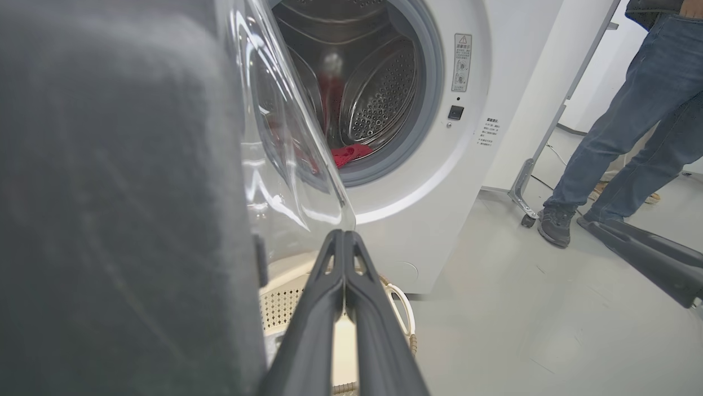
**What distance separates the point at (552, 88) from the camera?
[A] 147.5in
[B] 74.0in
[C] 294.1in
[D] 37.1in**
[D] 37.1in

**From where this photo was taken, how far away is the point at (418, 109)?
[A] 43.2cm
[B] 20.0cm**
[A] 43.2cm

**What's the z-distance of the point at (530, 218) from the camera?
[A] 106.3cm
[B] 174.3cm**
[A] 106.3cm

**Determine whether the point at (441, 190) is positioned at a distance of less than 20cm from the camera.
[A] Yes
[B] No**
[B] No

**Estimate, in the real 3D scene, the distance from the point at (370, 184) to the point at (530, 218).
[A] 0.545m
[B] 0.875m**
[B] 0.875m

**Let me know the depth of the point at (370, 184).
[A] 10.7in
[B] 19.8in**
[B] 19.8in

